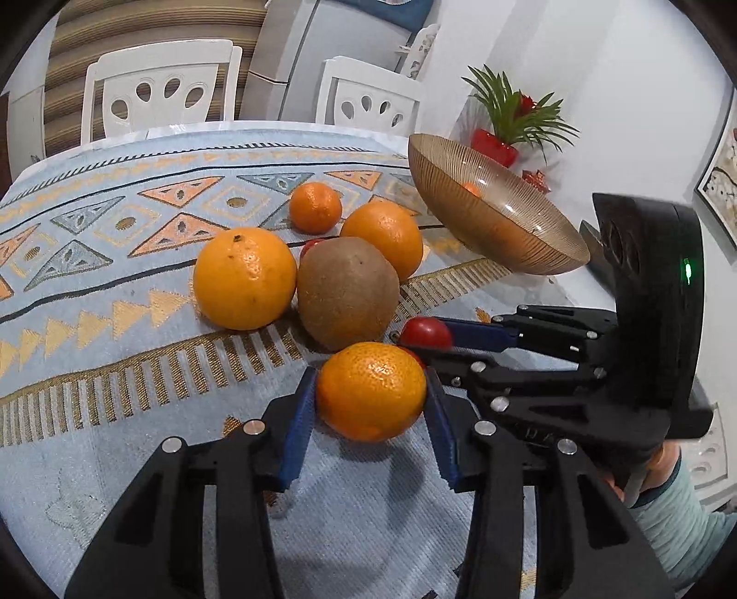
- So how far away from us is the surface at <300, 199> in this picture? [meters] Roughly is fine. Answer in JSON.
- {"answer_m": 0.20}
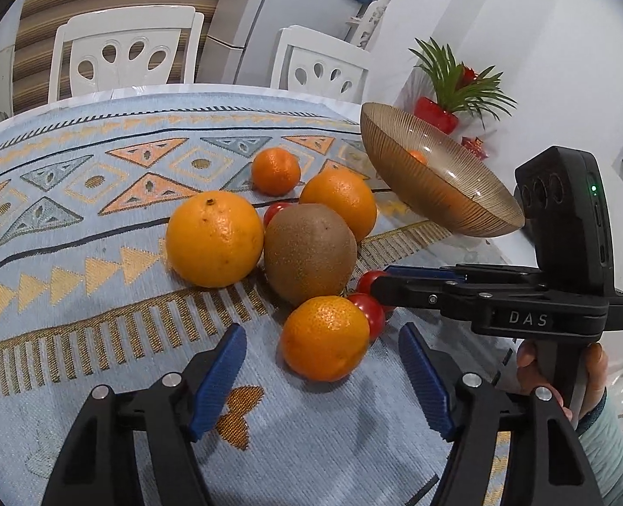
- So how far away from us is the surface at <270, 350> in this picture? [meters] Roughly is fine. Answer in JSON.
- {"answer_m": 0.14}
